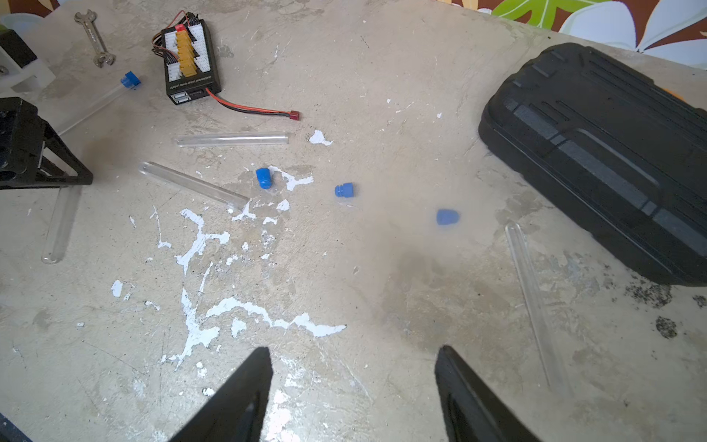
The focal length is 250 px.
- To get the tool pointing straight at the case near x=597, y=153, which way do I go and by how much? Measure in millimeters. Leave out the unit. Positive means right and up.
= 223, 37
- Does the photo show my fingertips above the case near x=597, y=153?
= no
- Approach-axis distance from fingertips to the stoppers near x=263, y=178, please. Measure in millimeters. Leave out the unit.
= 219
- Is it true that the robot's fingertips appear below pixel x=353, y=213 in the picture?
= yes
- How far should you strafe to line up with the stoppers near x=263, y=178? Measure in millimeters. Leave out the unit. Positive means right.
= -107
